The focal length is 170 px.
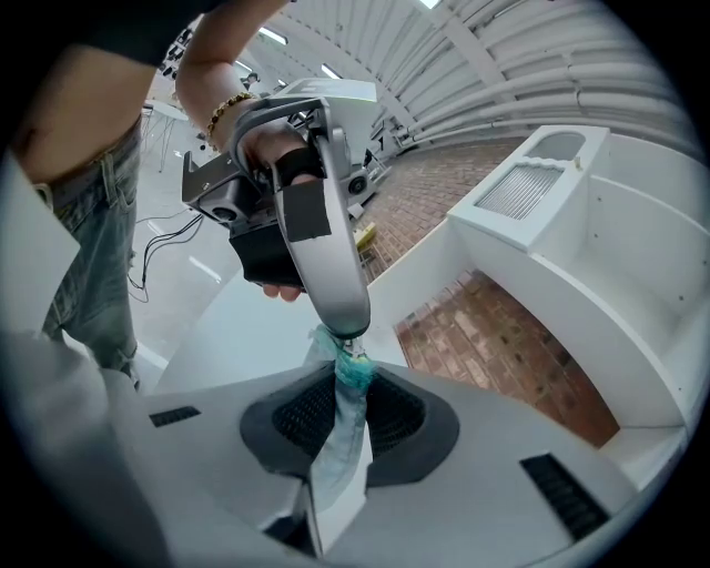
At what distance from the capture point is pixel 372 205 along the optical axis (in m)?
2.25

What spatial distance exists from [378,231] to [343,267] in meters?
1.58

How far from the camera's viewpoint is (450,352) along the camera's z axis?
20.57 inches

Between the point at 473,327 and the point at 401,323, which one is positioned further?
the point at 401,323

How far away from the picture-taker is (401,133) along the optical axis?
227.9 cm

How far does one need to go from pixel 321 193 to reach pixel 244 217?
0.259 ft

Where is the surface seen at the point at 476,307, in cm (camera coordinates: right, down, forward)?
(45.8, 10.0, 53.9)

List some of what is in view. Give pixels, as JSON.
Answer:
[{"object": "teal zipper pouch", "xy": [341, 444]}, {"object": "curved corrugated ceiling", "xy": [531, 68]}]

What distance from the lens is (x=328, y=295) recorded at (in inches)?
3.51

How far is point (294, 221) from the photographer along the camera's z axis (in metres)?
0.08

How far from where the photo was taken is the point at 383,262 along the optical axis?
1.20 m

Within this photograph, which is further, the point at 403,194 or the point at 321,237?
the point at 403,194

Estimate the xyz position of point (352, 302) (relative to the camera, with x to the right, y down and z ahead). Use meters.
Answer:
(-0.001, 0.012, 0.090)

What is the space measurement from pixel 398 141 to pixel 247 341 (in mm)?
3749

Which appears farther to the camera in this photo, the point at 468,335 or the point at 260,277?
the point at 468,335

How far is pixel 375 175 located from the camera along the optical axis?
2.76 meters

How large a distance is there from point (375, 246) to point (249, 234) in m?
1.36

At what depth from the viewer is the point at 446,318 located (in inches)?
24.03
